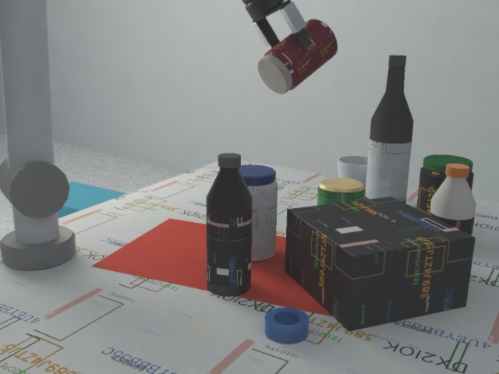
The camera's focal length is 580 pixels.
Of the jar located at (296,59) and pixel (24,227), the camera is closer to pixel (24,227).
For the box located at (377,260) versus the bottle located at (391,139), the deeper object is the bottle.
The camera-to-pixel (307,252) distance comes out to 30.7 inches.
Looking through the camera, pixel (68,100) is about 203.6 inches away.
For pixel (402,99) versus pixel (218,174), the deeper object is pixel (402,99).
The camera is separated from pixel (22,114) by 31.6 inches.
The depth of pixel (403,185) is 41.5 inches.
